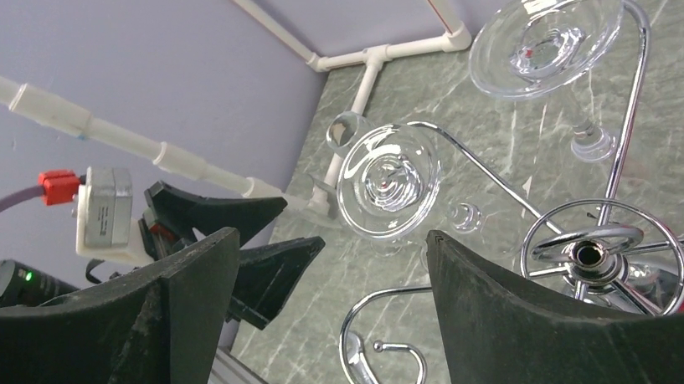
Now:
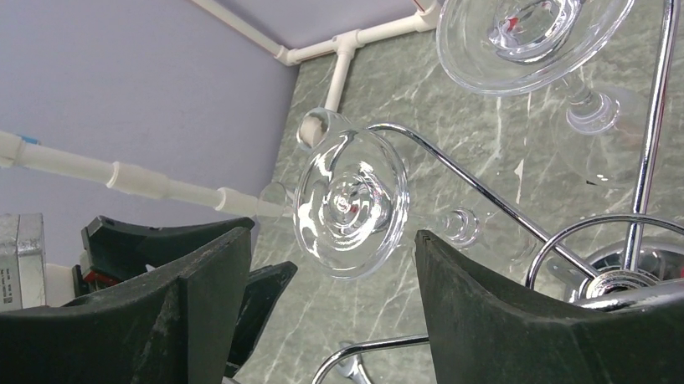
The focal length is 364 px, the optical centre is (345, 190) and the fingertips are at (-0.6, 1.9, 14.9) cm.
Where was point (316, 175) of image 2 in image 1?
[363, 154]
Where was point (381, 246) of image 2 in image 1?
[412, 216]
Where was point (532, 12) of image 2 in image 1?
[544, 48]
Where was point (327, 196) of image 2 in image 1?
[369, 174]
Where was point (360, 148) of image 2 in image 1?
[402, 137]
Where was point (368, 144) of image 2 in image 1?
[409, 135]
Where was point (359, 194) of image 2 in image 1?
[397, 175]
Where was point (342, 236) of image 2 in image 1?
[380, 206]
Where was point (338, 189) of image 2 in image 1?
[378, 169]
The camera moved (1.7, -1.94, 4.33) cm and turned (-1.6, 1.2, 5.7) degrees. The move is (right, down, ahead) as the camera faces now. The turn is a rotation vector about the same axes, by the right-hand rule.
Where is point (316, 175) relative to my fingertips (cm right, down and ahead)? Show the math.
Match in image 1: (363, 154)
Lens distortion: small
With the camera's turn undone = (363, 154) rotated by (1.6, -1.2, -5.7) degrees = (351, 143)
Shift in x = 351 − 316 = 35 px
Pixels from centre = 351 − 345 = 6 px
Depth = (focal length × move right − pixels from centre × move ahead) / shift = (364 × 1.7 − 6 × 4.33) / 35 = (618.8 − 25.98) / 35 = 592.82 / 35 = 16.9 cm
Right of the camera = (x − centre x) × depth / focal length = (316 − 345) × 16.9 / 364 = -1.3 cm
Down from the camera = (y − centre y) × depth / focal length = (175 − 190) × 16.9 / 364 = -0.7 cm
Offset = (right, down, depth) − fingertips = (-1.3, -0.7, 16.9) − (-0.6, 1.9, 14.9) = (-0.7, -2.6, 2.0) cm
Between the fingers? no
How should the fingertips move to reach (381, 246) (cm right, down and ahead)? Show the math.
Match in image 1: (412, 216)
Lens distortion: small
With the camera's turn undone = (412, 216) rotated by (1.6, -1.2, -5.7) degrees = (406, 199)
Shift in y = 199 − 246 = -47 px
Pixels from centre = 199 − 190 = 9 px
Depth = (focal length × move down − pixels from centre × move ahead) / shift = (364 × (-1.94) − 9 × 4.33) / (-47) = (-706.16 − 38.97) / (-47) = -745.13 / (-47) = 15.9 cm
Right of the camera = (x − centre x) × depth / focal length = (381 − 345) × 15.9 / 364 = 1.6 cm
Down from the camera = (y − centre y) × depth / focal length = (246 − 190) × 15.9 / 364 = 2.4 cm
Offset = (right, down, depth) − fingertips = (1.6, 2.4, 15.9) − (-0.6, 1.9, 14.9) = (2.2, 0.5, 1.0) cm
Between the fingers? maybe
